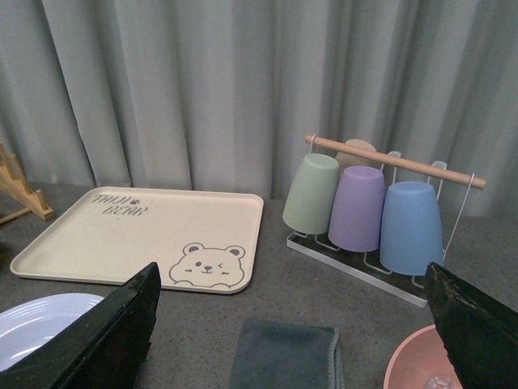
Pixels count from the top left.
From the fingertips, the distance to the cup stand located at x=364, y=267 comes to 16.8 in.
The tool-frame vertical offset from the gripper line to the plate located at x=29, y=324 comes out to 10.3 in down.
Lining my fingers up with the plate located at x=29, y=324 takes a sideways move of 11.5 in left.
The along-axis distance from the fingertips to the plate located at x=29, y=324 works out to 7.3 in.
